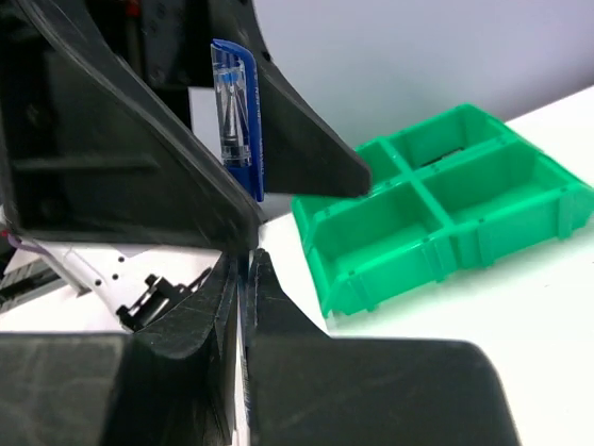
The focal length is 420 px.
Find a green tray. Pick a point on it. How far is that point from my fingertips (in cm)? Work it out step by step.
Where the fingertips would meet: pixel (246, 261), depth ≈ 14.9 cm
Green tray: pixel (464, 195), depth ≈ 56.0 cm
Forward = object depth − fingertip depth = 56.0 − 14.9 = 41.1 cm
Right of the fingertips ≈ 27.8 cm
Down from the fingertips ≈ -3.6 cm
Straight-line distance = √(forward² + right² + down²) = √(41.1² + 27.8² + (-3.6)²) = 49.7 cm
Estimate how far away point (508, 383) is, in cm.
39.4
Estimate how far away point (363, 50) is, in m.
0.638
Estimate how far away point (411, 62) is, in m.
0.656
